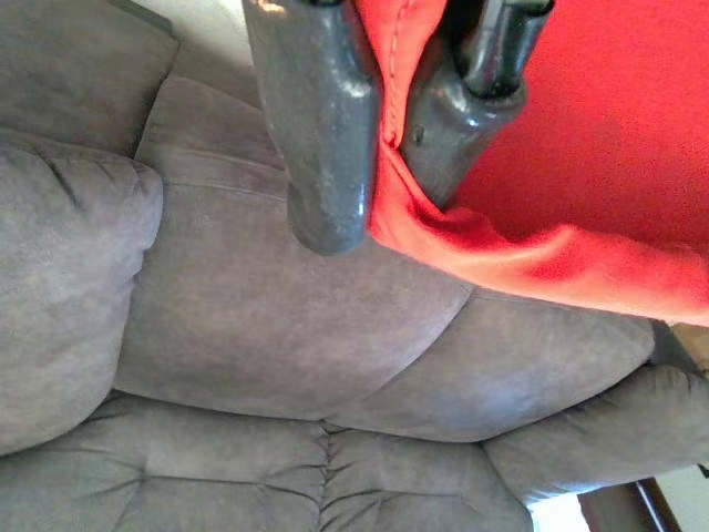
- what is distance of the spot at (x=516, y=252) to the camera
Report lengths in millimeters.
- 65 millimeters
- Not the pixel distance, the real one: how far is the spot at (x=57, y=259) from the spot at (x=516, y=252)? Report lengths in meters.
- 0.421 meters
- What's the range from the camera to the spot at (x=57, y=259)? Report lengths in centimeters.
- 37.6 centimeters
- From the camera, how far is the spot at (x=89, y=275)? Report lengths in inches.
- 16.2 inches
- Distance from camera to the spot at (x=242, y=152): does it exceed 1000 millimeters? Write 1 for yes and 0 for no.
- 0
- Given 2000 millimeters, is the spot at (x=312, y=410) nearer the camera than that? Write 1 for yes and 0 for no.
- 1
